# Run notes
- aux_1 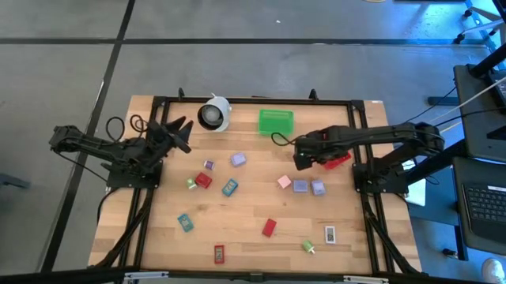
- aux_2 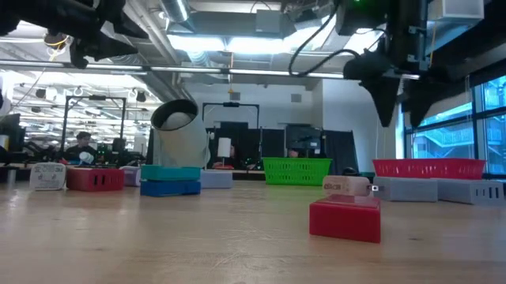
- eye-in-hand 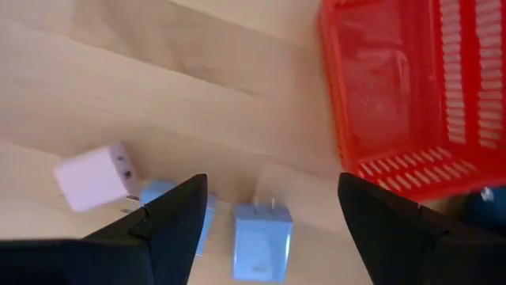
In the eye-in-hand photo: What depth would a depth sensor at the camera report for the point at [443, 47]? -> 0.192 m.
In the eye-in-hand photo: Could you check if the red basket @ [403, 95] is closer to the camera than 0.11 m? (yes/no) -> No.
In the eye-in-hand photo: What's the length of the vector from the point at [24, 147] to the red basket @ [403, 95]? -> 0.309 m.
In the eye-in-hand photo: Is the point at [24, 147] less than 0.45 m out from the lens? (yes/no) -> Yes.
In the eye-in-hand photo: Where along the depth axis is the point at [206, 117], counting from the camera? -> 0.206 m.
